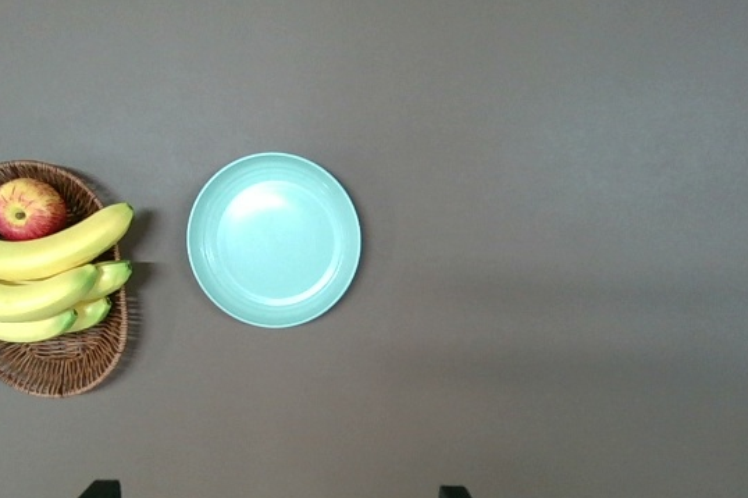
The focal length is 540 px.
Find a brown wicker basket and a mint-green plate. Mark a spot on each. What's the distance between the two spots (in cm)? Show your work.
Brown wicker basket: pixel (67, 365), depth ≈ 66.5 cm
Mint-green plate: pixel (274, 242), depth ≈ 63.2 cm
Difference in the image plane ≈ 29.8 cm
Depth difference = 66.5 − 63.2 = 3.3 cm
Distance = √(difference in the image plane² + depth difference²) = √(29.8² + 3.3²) = 30.0 cm
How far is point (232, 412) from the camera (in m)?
0.680
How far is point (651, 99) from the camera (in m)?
0.590
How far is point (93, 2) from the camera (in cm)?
59.3
